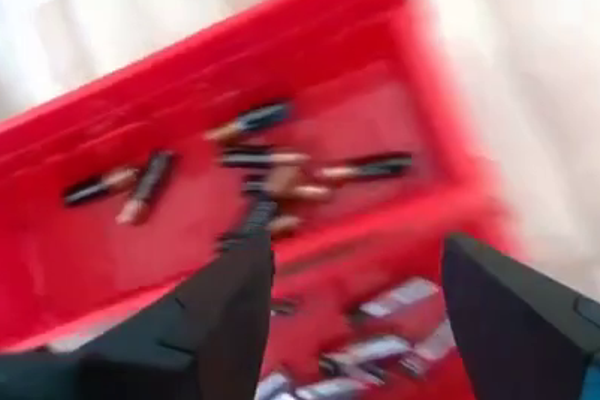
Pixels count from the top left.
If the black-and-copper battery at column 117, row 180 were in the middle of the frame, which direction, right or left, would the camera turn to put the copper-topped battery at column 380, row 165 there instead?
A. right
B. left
A

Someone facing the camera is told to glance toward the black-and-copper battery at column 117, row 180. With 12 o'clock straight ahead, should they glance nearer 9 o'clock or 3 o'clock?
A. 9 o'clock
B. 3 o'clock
B

